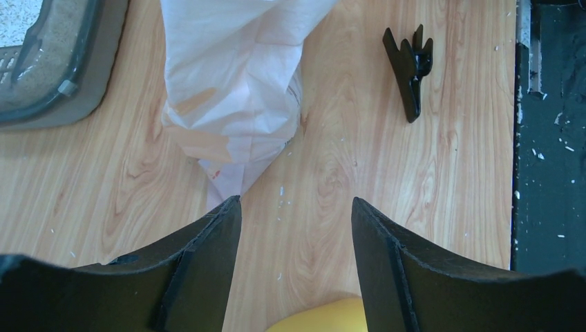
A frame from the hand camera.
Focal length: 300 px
Judging by the camera view, is the litter box near column 59, row 34 farther away than 20 centimeters from the gripper's fingertips, straight-line? Reply YES or NO.
=> YES
After a forward step of 40 centimeters, would the gripper's fingertips sit beyond the black clip near column 412, row 60? Reply YES or NO.
=> YES
If the litter bag near column 222, row 91 stays put, does the litter box near column 59, row 34 need a nudge closer to the camera or farther from the camera to meet it?
=> Closer
If you use the litter bag near column 222, row 91 as a reference, is the litter box near column 59, row 34 on the left or the right in the photo?
=> Left
So in this shot, is the black clip near column 412, row 60 right or left of the litter bag near column 222, row 91?
=> Right
Direction in the image for moving the litter bag near column 222, row 91 to the litter box near column 59, row 34? Answer up or down.
=> Up
